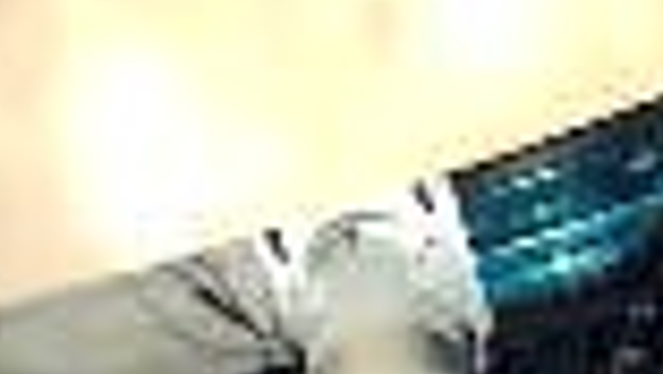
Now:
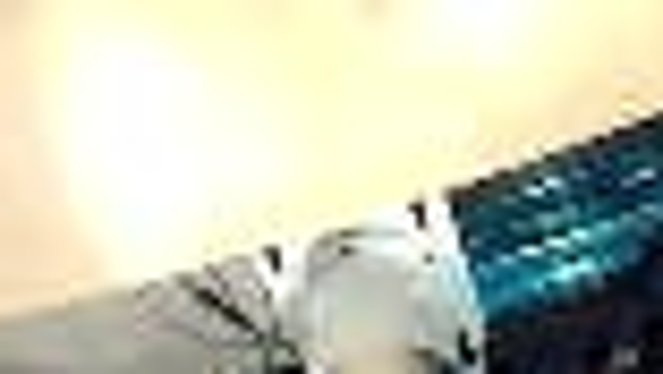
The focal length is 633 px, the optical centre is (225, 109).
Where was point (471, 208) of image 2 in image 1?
[470, 196]
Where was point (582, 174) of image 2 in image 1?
[582, 161]
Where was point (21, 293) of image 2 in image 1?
[19, 281]
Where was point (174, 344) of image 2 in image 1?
[173, 351]
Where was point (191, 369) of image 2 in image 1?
[190, 373]
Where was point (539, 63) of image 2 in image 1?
[540, 48]
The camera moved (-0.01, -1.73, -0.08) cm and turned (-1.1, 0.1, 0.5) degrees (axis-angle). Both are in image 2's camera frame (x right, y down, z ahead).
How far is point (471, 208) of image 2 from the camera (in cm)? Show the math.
Same point in image 1: (470, 196)
Lens distortion: too large to triangulate
Estimated depth: about 43.1 cm
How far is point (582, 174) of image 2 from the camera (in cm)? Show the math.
Same point in image 1: (582, 161)
Lens distortion: too large to triangulate
Estimated depth: about 42.1 cm
